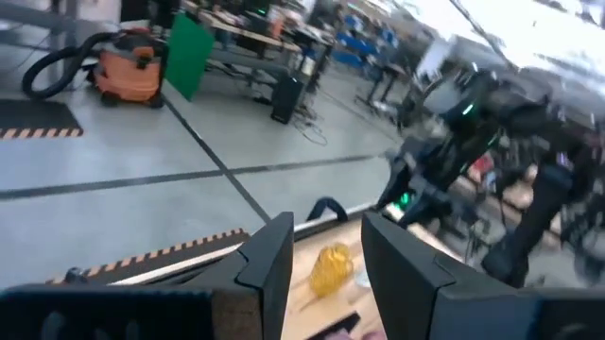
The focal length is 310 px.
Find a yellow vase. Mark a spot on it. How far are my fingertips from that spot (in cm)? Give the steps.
Where the fingertips would meet: pixel (332, 225), depth ≈ 11.0 cm
Yellow vase: pixel (333, 268), depth ≈ 57.9 cm
Forward = object depth - fingertip depth = 57.9 - 11.0 = 46.9 cm
Right of the fingertips ≈ 4.5 cm
Down from the fingertips ≈ 16.3 cm
Straight-line distance = √(forward² + right² + down²) = √(46.9² + 4.5² + 16.3²) = 49.9 cm
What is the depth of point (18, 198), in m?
1.511
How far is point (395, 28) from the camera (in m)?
5.632
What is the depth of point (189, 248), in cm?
168.3
